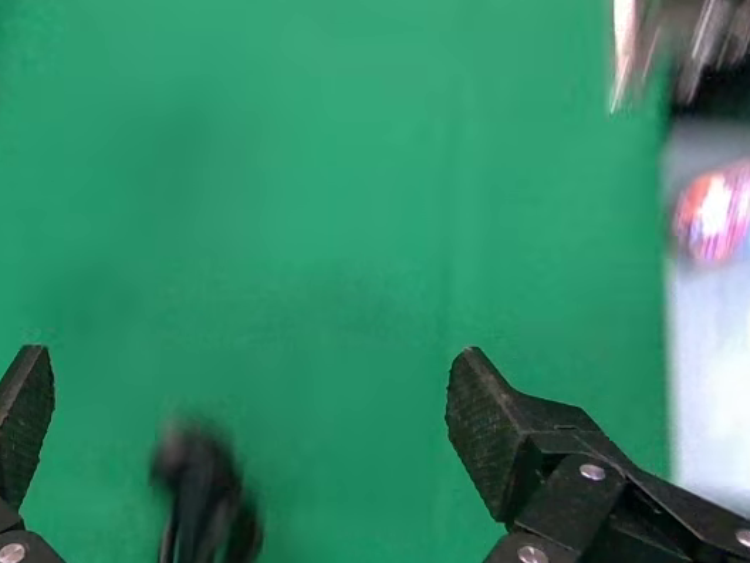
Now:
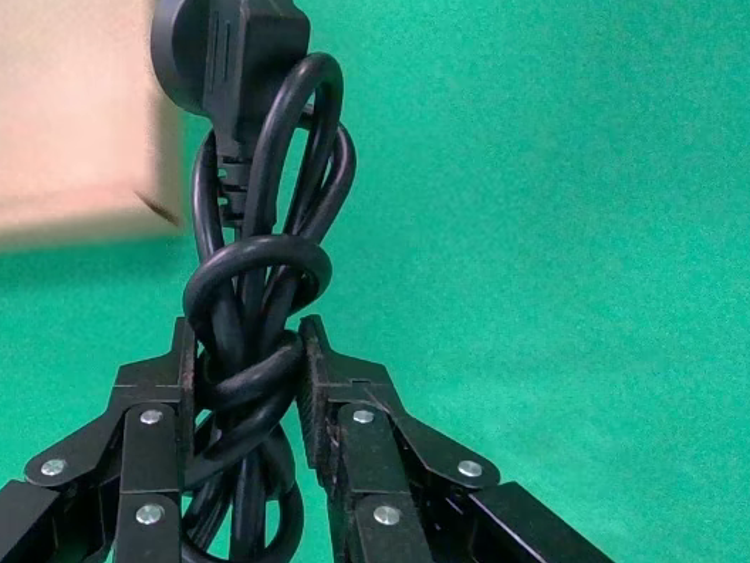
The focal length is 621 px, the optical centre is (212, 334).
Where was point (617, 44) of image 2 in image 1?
[332, 141]
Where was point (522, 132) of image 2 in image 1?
[233, 200]
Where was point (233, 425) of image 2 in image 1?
moved
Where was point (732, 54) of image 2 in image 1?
[422, 178]
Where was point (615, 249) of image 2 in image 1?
[295, 334]
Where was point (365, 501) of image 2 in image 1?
on the gripper
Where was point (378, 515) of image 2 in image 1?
on the gripper
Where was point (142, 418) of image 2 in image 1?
on the gripper
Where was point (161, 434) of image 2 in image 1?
on the gripper
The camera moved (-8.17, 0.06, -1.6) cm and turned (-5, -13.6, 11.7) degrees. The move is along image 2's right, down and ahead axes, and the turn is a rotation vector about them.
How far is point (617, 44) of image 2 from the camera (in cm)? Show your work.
In image 1: (332, 141)
Lens distortion: small
Corrected for the turn = (332, 141) rotated by (5, 13.6, -11.7) degrees = (448, 24)
Parallax in x = 448 - 617 = -169 px
Pixels from centre = 448 - 212 = 236 px
Depth = (focal length · move right - pixels from centre · move ahead) / parallax = (621 · (-8.17) - 236 · (-1.6)) / (-169) = (-5073.57 - (-377.6)) / (-169) = -4695.97 / (-169) = 27.8 cm
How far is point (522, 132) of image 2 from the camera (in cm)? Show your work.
In image 1: (233, 200)
Lens distortion: small
Corrected for the turn = (233, 200) rotated by (5, 13.6, -11.7) degrees = (350, 120)
Parallax in x = 350 - 522 = -172 px
Pixels from centre = 350 - 212 = 138 px
Depth = (focal length · move right - pixels from centre · move ahead) / parallax = (621 · (-8.17) - 138 · (-1.6)) / (-172) = (-5073.57 - (-220.8)) / (-172) = -4852.77 / (-172) = 28.2 cm
